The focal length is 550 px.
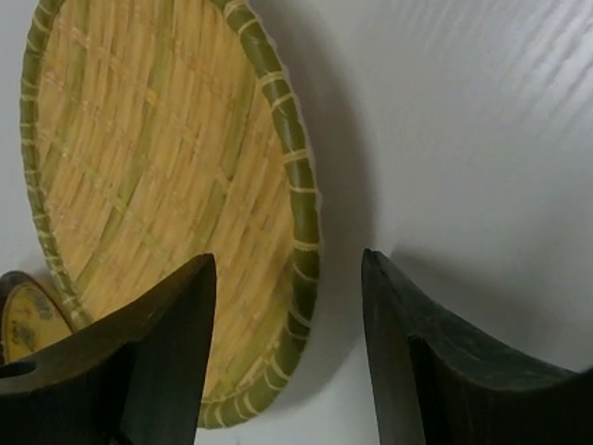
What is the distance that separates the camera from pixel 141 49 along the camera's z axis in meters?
0.194

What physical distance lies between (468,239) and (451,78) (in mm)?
41

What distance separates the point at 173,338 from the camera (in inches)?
4.13

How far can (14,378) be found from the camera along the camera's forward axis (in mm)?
70

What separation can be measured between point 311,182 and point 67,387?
9.4 cm

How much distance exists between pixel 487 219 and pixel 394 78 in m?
0.045

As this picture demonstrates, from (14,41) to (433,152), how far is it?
0.261 metres

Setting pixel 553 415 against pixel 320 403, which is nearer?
pixel 553 415

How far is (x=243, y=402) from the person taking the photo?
186mm

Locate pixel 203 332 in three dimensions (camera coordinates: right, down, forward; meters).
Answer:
(-0.022, 0.026, 0.133)

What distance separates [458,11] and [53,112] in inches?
7.30

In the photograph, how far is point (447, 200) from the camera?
0.473 feet

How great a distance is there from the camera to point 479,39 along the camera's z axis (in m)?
0.129

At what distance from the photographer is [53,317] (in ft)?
1.047

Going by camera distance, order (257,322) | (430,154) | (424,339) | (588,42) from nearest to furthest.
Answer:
(424,339), (588,42), (430,154), (257,322)

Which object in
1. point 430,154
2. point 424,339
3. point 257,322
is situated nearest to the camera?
point 424,339

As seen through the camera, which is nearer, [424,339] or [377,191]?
[424,339]

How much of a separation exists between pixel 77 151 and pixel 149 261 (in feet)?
0.201

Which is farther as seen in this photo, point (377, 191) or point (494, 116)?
point (377, 191)

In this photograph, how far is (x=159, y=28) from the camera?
0.596ft

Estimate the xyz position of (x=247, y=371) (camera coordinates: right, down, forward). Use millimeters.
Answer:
(-16, 50, 187)

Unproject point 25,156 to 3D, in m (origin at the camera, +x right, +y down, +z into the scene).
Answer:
(-0.127, -0.031, 0.260)

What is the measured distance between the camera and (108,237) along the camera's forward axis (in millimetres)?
243
